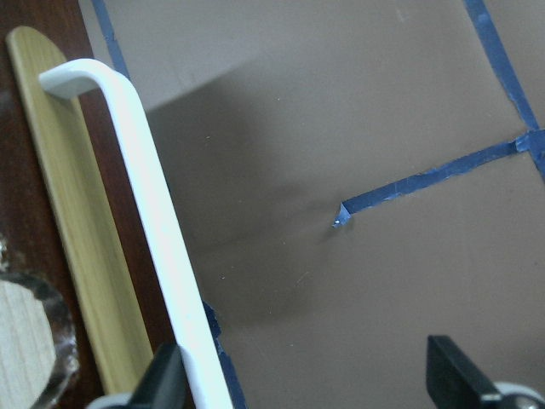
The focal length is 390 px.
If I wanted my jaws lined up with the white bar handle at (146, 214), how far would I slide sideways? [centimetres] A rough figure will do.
To line the gripper up with the white bar handle at (146, 214), it needs to move 6cm left.
